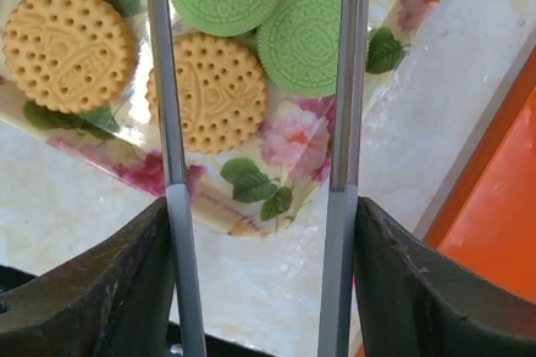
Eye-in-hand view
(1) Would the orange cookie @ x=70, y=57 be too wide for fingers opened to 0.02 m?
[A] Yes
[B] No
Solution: A
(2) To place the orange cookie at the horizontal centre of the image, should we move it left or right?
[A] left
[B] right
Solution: B
